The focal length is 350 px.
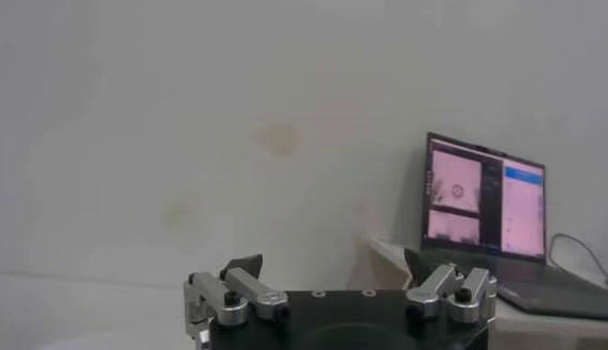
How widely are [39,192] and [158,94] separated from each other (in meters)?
0.259

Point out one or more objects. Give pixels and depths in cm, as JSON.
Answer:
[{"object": "lit laptop", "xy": [485, 210], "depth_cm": 77.0}]

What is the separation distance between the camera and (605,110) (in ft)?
3.099

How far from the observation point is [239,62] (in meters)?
0.682

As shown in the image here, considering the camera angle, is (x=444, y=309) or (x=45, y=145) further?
(x=45, y=145)

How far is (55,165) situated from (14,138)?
0.072 metres

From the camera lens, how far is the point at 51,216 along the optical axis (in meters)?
0.618

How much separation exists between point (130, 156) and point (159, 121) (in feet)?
0.270

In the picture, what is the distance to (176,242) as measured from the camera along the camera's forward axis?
2.216 feet

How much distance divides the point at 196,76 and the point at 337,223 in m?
0.412

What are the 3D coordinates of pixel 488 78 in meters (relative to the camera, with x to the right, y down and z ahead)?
(0.451, -0.236, 0.833)

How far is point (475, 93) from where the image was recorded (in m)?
0.827

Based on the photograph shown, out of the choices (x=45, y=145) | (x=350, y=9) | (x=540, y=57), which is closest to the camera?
(x=45, y=145)

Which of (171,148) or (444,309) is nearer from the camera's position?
(444,309)

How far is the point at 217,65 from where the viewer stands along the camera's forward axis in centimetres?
67.2

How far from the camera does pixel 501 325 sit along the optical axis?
0.428m

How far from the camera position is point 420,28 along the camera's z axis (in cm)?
77.6

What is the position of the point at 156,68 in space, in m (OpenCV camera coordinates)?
(-0.267, -0.193, 0.647)
